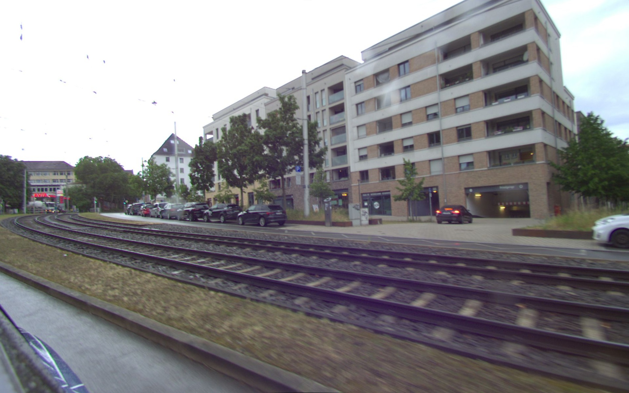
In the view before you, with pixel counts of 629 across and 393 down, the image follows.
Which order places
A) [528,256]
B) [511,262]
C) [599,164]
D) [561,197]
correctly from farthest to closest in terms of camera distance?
[561,197], [599,164], [528,256], [511,262]

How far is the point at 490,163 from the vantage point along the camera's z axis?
105 feet

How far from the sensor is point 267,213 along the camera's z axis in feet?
68.5

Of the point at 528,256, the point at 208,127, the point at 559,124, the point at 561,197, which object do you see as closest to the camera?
the point at 528,256

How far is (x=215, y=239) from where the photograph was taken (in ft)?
45.2

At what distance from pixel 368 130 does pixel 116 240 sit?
33422mm

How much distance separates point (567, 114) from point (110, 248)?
47535 millimetres

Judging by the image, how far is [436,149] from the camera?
34.7 meters

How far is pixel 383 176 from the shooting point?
41.2 meters

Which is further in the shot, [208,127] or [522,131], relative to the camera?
[208,127]

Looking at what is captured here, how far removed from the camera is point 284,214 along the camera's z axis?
2160 centimetres

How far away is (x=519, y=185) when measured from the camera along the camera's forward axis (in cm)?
2944

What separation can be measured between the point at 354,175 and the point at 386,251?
1347 inches

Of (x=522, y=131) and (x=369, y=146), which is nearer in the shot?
(x=522, y=131)

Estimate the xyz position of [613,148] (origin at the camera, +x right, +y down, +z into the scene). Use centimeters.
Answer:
(2394, -357, 2572)

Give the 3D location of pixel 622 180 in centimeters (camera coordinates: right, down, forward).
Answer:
(2447, -110, 2555)

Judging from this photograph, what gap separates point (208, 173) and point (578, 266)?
3270cm

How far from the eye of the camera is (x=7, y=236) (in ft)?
44.0

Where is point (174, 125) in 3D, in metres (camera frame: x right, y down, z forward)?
(-17.81, -9.01, 43.16)

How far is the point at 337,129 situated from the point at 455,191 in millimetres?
19677

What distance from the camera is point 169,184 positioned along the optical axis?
155ft

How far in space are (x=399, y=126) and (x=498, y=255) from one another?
31273 mm

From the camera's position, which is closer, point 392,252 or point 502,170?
point 392,252
